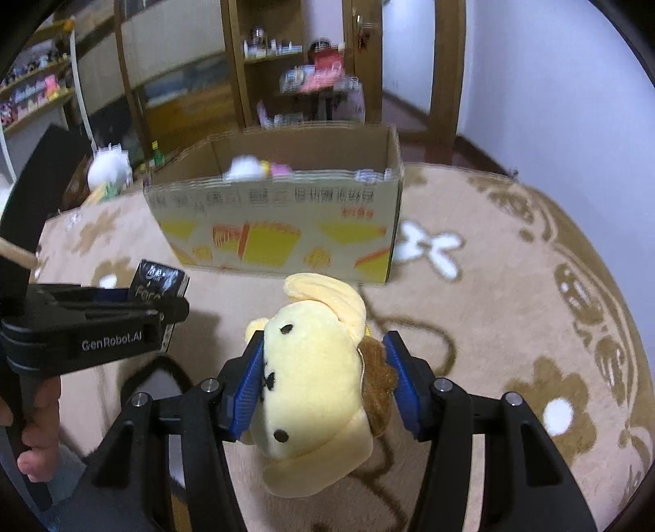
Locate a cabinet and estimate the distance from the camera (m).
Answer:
[286, 61], 1.029 m

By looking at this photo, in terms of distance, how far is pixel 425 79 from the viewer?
1.431 meters

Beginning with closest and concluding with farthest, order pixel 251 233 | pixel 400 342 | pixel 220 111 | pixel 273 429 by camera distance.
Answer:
1. pixel 273 429
2. pixel 400 342
3. pixel 251 233
4. pixel 220 111

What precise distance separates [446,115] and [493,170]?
62.1cm

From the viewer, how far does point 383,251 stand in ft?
0.669

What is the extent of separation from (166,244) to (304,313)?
297 mm

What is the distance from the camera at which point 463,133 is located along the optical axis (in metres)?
1.647

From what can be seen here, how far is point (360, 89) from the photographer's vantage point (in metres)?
1.164

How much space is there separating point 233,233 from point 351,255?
0.352 ft

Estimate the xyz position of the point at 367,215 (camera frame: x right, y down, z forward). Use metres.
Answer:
(0.030, -0.041, 0.180)

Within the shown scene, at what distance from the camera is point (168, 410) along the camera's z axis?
63mm

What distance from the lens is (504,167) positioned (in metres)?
1.231

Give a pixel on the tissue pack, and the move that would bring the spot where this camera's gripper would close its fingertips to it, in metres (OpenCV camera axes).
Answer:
[160,280], offset (-0.125, -0.030, 0.030)

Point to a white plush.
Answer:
[107,167]

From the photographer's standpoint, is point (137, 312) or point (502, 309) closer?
point (137, 312)

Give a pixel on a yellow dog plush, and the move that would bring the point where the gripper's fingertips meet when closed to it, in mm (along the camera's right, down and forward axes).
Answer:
(312, 375), offset (-7, 3, -38)

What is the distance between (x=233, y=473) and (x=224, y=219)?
0.667 ft

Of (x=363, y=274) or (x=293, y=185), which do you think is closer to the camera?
(x=293, y=185)

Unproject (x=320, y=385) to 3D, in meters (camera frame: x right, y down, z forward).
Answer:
(-0.002, 0.043, 0.089)

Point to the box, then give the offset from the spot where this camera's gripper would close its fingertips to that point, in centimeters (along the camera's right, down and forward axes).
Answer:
(282, 220), offset (-3.6, -7.7, 6.6)

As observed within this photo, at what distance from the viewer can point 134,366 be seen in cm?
18.1

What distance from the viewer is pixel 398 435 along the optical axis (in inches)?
5.65
